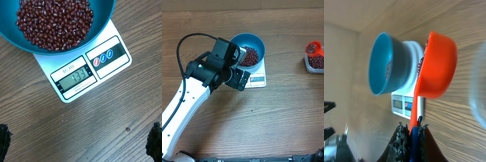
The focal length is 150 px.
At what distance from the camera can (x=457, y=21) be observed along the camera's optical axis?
30.6cm

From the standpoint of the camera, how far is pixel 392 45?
0.33 m

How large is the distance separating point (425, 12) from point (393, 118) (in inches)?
13.88

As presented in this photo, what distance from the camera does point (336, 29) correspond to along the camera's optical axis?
1.02 meters

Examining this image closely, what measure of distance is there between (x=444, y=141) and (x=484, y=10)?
10.67 inches

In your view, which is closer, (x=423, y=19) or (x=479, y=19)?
(x=479, y=19)

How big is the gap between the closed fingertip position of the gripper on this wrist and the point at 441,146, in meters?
0.25

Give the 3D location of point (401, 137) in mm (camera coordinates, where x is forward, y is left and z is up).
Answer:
(71, 1, -28)

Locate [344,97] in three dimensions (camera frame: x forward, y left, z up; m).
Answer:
(1.096, 0.435, -0.122)

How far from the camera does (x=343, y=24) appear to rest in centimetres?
99.1

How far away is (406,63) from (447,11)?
0.519 feet

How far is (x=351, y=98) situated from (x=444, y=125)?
89.7cm

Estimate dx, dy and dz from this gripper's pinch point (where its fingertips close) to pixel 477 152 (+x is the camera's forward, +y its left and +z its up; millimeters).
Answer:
(145, -117, -89)

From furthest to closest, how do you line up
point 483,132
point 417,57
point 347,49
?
point 347,49, point 417,57, point 483,132

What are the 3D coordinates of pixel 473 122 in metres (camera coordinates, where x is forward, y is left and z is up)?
(0.252, -0.123, -0.075)

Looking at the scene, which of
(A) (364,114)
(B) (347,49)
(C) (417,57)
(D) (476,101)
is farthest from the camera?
(B) (347,49)

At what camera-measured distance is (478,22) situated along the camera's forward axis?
0.865 ft

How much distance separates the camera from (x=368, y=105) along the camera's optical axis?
0.75m

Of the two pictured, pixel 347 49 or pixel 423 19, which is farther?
pixel 347 49

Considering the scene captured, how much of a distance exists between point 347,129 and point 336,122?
87mm

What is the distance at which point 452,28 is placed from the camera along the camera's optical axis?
0.32 meters

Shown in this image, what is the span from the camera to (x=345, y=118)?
110.1cm

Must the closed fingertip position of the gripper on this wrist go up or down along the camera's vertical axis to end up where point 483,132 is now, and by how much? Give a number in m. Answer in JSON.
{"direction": "down", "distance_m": 0.052}

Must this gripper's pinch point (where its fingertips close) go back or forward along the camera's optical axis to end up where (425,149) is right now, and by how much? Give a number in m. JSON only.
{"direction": "back", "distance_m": 0.031}

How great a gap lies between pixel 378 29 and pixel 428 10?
1.343 ft

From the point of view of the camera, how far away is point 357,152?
83.4 cm

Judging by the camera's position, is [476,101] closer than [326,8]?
Yes
